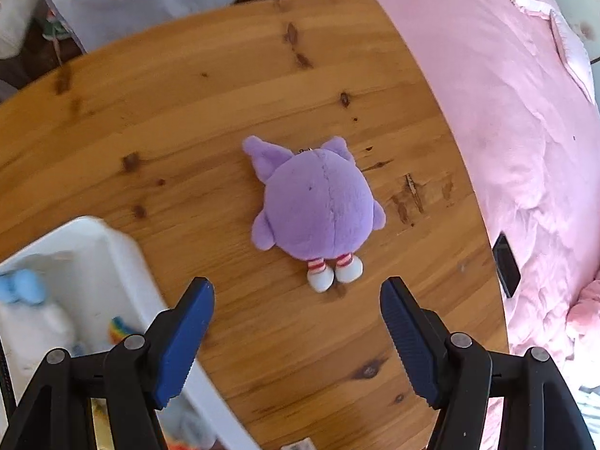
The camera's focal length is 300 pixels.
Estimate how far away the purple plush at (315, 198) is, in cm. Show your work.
Physical size ≈ 8.6 cm
Endpoints: (311, 149), (321, 261)
Size in pixels = √((321 - 311)² + (261 - 149)²) = 112 px
Distance = focal length × physical size / size in pixels = 300 × 8.6 / 112 = 23.0 cm
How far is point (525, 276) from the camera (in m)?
0.516
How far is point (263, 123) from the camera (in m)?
0.273
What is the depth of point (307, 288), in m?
0.264
